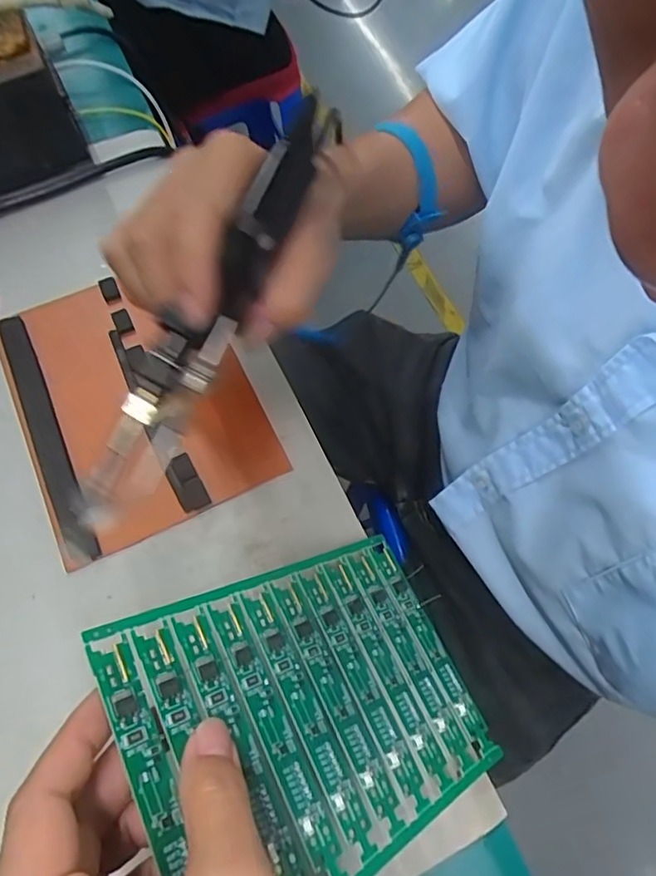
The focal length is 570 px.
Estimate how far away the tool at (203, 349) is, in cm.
23.7
